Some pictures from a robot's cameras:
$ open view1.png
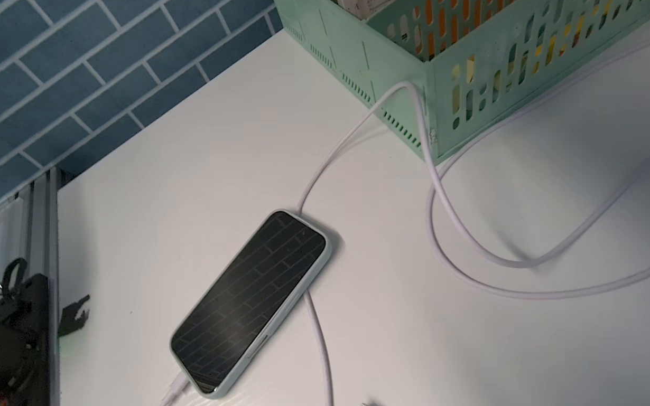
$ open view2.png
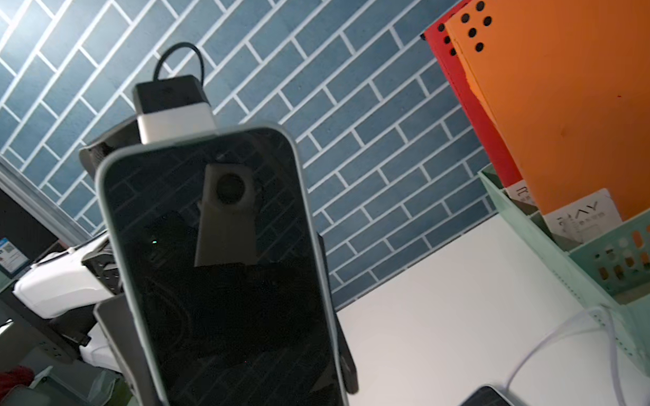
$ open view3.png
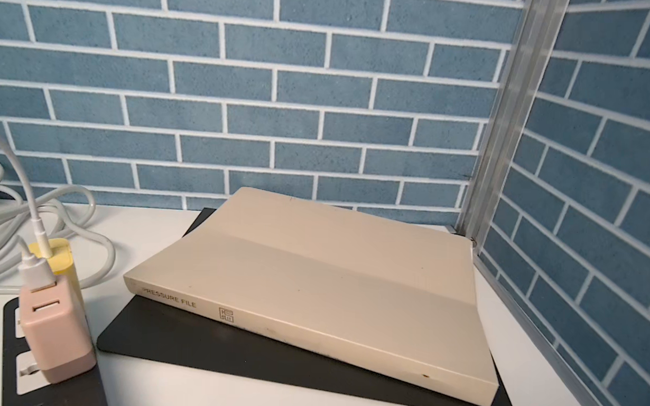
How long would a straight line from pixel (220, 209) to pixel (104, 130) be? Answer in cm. 19.5 cm
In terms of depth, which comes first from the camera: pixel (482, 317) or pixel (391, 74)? pixel (482, 317)
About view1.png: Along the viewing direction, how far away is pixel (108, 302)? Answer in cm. 33.9 cm
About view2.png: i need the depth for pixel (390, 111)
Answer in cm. 62.2 cm
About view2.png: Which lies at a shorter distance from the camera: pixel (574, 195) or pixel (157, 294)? pixel (157, 294)
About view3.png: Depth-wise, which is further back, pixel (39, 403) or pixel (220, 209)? pixel (220, 209)
